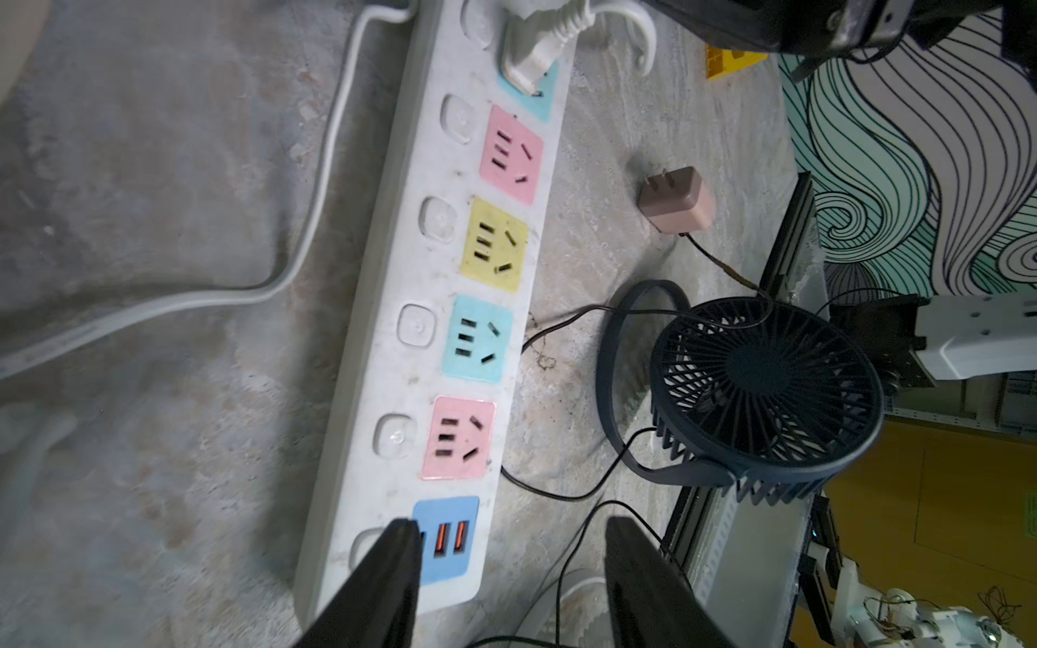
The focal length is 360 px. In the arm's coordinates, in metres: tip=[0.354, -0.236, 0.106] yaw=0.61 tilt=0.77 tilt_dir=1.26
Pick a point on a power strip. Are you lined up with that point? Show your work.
Power strip: at (412, 453)
Spot straight below the gripper: (414, 457)
Offset right in the picture ≈ 0.000 m
Offset up in the picture ≈ 0.001 m
Picture right, in the arm's axes = (cos(yaw), sin(yaw)) = (cos(0.61), sin(0.61)) = (0.820, 0.573)
Picture up, in the arm's axes = (-sin(yaw), cos(yaw)) = (-0.573, 0.820)
Move = offset right × picture right + offset up × picture up = 0.000 × (0.820, 0.573) + 0.001 × (-0.573, 0.820) = (-0.001, 0.001) m
New position = tip + move = (0.354, -0.236) + (-0.001, 0.001) = (0.353, -0.235) m
Distance to move = √((-0.001)² + 0.001²) = 0.001 m
Lined up (within 0.02 m)? 0.001 < 0.02, so yes
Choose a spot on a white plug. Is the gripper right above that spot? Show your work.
White plug: at (538, 34)
Spot straight below the gripper: (414, 457)
Offset right in the picture ≈ 0.048 m
Offset up in the picture ≈ 0.165 m
Picture right, in the arm's axes = (cos(yaw), sin(yaw)) = (cos(0.61), sin(0.61)) = (0.820, 0.573)
Picture up, in the arm's axes = (-sin(yaw), cos(yaw)) = (-0.573, 0.820)
Move = offset right × picture right + offset up × picture up = 0.048 × (0.820, 0.573) + 0.165 × (-0.573, 0.820) = (-0.055, 0.163) m
New position = tip + move = (0.354, -0.236) + (-0.055, 0.163) = (0.299, -0.073) m
Distance to move = √((-0.055)² + 0.163²) = 0.172 m
Lined up (within 0.02 m)? 0.172 ≥ 0.02, so no
